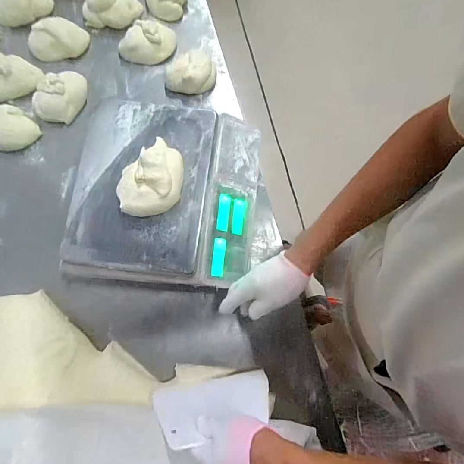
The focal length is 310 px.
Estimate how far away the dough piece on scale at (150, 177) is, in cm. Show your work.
Endpoints: (157, 136), (156, 215)
Actual size: about 13.1 cm
Size in the image = sqrt((157 - 156)^2 + (215 - 136)^2) = 79 px
Depth = focal length * actual size / size in the image = 310 * 13.1 / 79 = 51.4 cm
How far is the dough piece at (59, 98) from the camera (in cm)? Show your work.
Endpoints: (31, 98), (87, 98)
Actual size: about 11.9 cm
Size in the image = 87 - 31 = 56 px
Depth = focal length * actual size / size in the image = 310 * 11.9 / 56 = 65.9 cm
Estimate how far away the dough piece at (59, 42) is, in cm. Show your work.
Endpoints: (27, 39), (90, 39)
Actual size: about 14.0 cm
Size in the image = 90 - 27 = 63 px
Depth = focal length * actual size / size in the image = 310 * 14.0 / 63 = 68.9 cm
